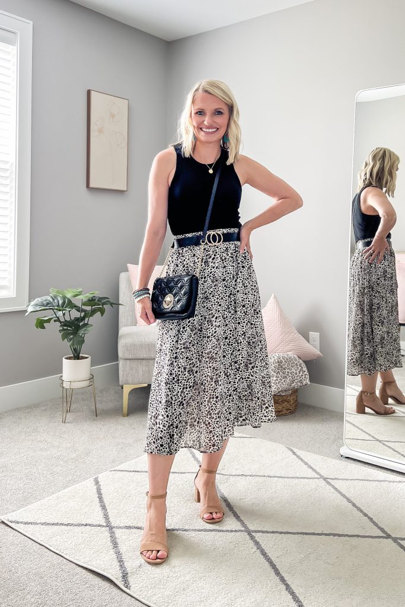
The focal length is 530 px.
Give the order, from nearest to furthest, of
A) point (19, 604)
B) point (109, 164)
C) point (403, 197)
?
point (19, 604) → point (403, 197) → point (109, 164)

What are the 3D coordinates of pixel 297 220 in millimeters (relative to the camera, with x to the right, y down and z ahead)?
(602, -525, 3359)

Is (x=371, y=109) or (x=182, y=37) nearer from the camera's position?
(x=371, y=109)

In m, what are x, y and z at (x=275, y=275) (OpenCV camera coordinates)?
(0.48, -0.19, 3.52)

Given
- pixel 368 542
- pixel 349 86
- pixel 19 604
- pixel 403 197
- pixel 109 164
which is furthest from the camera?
pixel 109 164

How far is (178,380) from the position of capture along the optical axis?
1700 millimetres

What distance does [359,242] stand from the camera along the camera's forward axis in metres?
2.48

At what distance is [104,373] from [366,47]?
8.57ft

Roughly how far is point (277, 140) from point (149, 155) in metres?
1.00

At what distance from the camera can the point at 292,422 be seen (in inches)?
119

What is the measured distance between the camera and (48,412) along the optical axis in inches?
123

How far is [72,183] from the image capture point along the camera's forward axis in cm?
342

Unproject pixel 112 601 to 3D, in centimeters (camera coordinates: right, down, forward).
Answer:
(-25, 82, 147)

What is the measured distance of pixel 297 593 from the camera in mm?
1517

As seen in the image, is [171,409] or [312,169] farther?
[312,169]

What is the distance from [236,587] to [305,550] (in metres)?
0.30

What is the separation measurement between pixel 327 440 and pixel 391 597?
1.27m

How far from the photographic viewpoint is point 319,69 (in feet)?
10.4

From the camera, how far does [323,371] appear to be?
3344 millimetres

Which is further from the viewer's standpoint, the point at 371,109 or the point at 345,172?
the point at 345,172

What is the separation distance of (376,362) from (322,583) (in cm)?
112

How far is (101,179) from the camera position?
11.7ft

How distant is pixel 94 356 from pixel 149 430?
2037 millimetres
